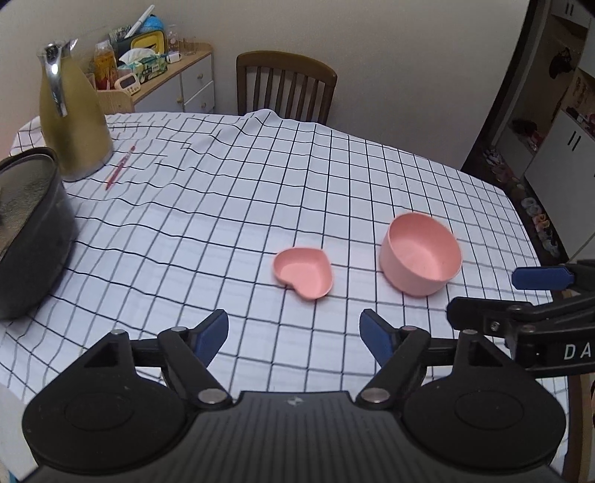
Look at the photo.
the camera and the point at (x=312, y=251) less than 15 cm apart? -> no
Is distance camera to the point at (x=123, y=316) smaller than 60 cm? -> yes
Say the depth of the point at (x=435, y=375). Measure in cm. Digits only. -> 27.7
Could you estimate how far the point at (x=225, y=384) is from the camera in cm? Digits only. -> 26.1
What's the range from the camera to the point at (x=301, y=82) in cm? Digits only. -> 102.1
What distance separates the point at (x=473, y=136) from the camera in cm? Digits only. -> 109.0
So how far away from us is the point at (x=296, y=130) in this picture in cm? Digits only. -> 57.1
